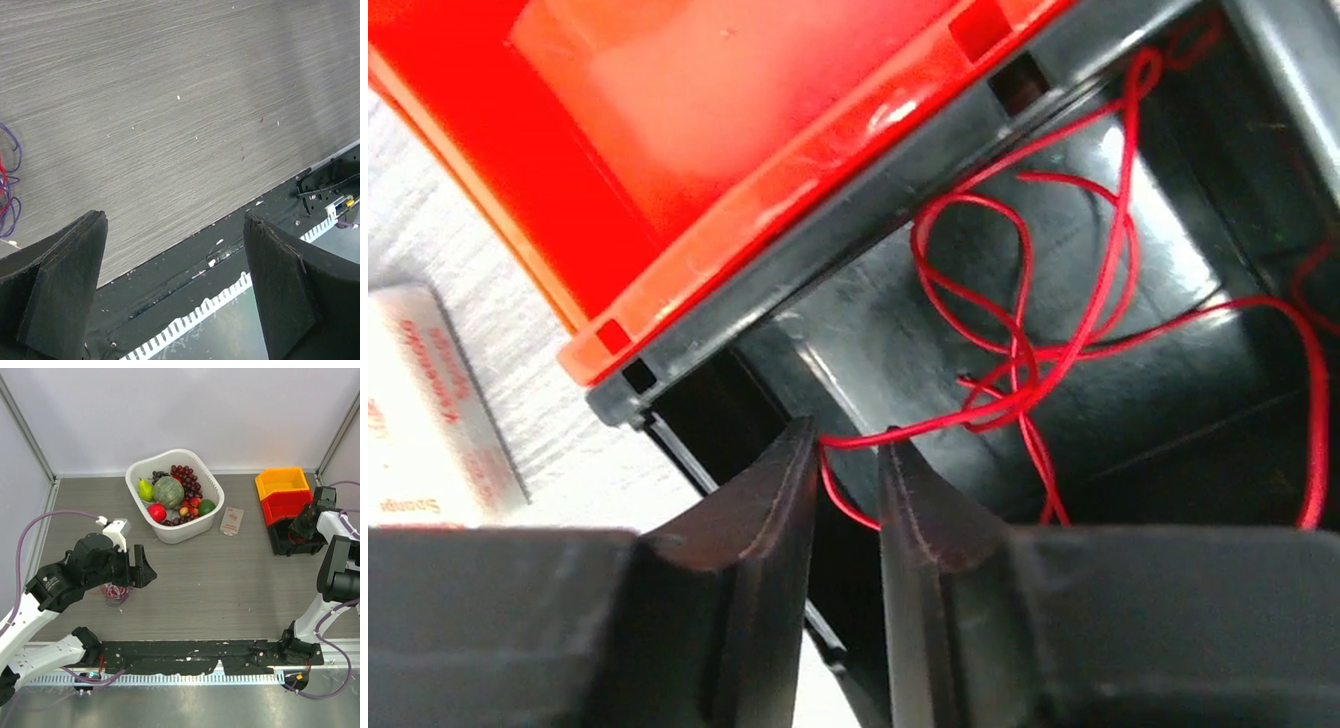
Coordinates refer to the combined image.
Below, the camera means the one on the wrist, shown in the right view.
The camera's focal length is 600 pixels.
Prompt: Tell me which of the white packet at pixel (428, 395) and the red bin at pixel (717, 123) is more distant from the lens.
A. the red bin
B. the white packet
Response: B

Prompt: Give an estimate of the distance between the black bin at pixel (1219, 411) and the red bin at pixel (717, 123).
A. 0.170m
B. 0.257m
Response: A

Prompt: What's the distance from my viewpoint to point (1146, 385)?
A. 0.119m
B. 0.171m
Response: B

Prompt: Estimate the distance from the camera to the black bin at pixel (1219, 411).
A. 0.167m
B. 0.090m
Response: A

